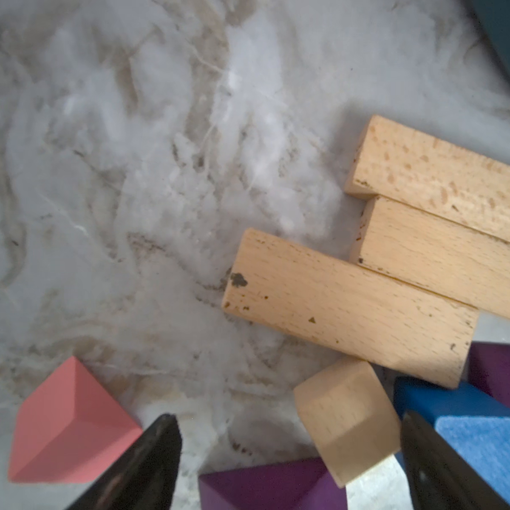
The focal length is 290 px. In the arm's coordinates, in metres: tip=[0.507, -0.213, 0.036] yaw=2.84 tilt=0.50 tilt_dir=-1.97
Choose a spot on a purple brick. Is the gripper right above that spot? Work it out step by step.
Purple brick: pixel (272, 485)
Spot straight below the gripper: (289, 405)
Gap right in the picture: about -0.007 m
Gap up in the picture: about -0.022 m
Picture right, in the arm's axes = (cos(yaw), sin(yaw)) = (cos(2.84), sin(2.84)) = (-0.955, 0.297)
Picture up, in the arm's axes = (-sin(yaw), cos(yaw)) = (-0.297, -0.955)
Move = gap right * picture right + gap up * picture up = -0.007 * (-0.955, 0.297) + (-0.022) * (-0.297, -0.955) = (0.013, 0.019) m
Target = tip + move = (0.507, -0.213) + (0.013, 0.019) = (0.520, -0.194) m
Distance to move = sqrt(0.013^2 + 0.019^2) = 0.023 m
Lined up (within 0.02 m)? 0.023 >= 0.02, so no
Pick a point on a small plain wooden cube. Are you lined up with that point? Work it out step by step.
Small plain wooden cube: pixel (347, 418)
Spot straight below the gripper: (289, 405)
Gap right in the picture: about 0.018 m
Gap up in the picture: about 0.003 m
Picture right, in the arm's axes = (cos(yaw), sin(yaw)) = (cos(2.84), sin(2.84)) = (-0.955, 0.297)
Picture up, in the arm's axes = (-sin(yaw), cos(yaw)) = (-0.297, -0.955)
Move = gap right * picture right + gap up * picture up = 0.018 * (-0.955, 0.297) + 0.003 * (-0.297, -0.955) = (-0.018, 0.002) m
Target = tip + move = (0.507, -0.213) + (-0.018, 0.002) = (0.489, -0.211) m
Distance to move = sqrt((-0.018)^2 + 0.002^2) = 0.018 m
Lined up (within 0.02 m)? 0.018 < 0.02, so yes
